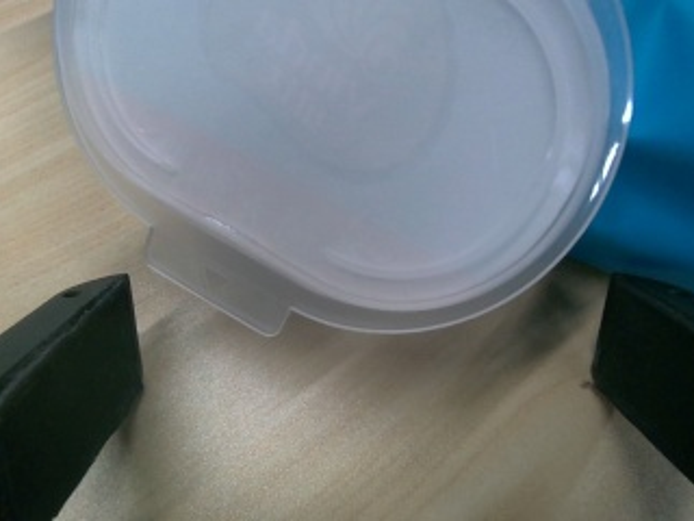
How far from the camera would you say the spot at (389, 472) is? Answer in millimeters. 91 mm
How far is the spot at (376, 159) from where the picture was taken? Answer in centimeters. 7.2 cm
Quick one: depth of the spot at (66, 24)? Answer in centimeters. 7.2 cm
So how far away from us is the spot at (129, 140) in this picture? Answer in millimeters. 75 mm
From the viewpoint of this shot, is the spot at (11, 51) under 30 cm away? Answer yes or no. Yes
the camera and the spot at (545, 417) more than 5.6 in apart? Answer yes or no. No
